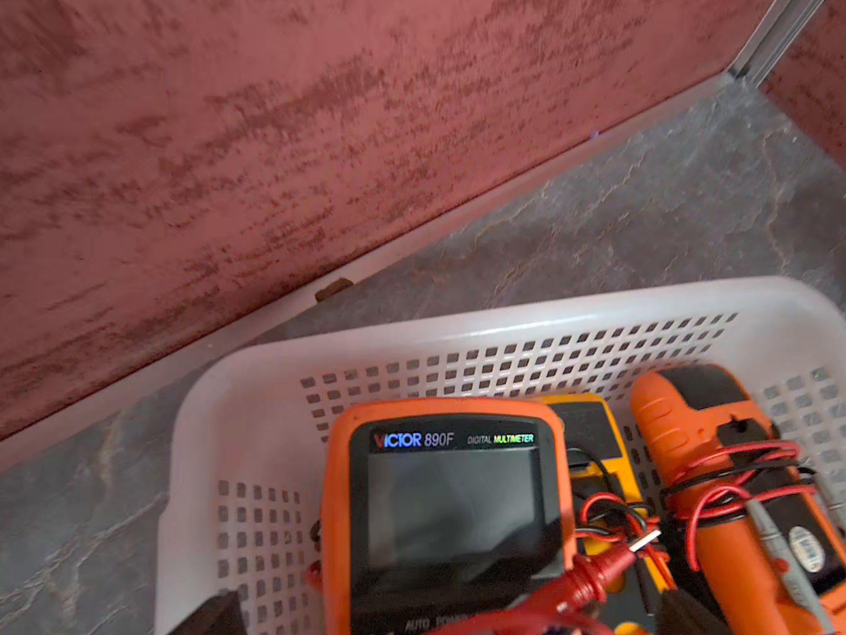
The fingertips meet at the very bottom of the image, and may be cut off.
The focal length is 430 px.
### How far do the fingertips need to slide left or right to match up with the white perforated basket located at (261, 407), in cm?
left 8.7 cm

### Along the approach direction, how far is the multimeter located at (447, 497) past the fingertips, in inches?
1.6 in

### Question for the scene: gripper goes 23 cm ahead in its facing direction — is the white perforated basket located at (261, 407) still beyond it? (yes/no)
no

